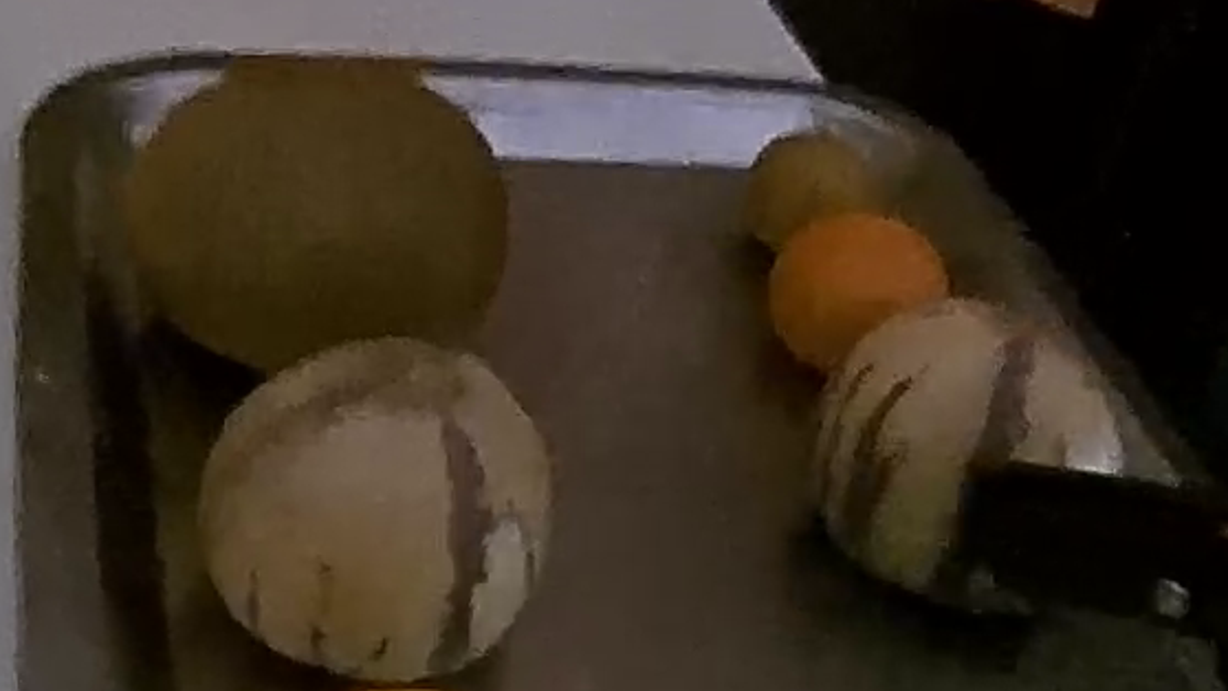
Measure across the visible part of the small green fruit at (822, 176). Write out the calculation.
Real size ≈ 2.8 cm
Edge pixels: (744, 208), (871, 157)
Size in pixels = sqrt((871 - 744)^2 + (208 - 157)^2) = 137 px
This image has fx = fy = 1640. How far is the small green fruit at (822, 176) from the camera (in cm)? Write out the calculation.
Depth = focal length * real size / size in pixels = 1640 * 2.8 / 137 = 33.5 cm
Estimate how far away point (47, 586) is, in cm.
21.2
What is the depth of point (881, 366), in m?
0.244
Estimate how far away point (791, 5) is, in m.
0.852
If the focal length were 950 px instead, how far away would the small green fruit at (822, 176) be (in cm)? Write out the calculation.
Depth = focal length * real size / size in pixels = 950 * 2.8 / 137 = 19.4 cm
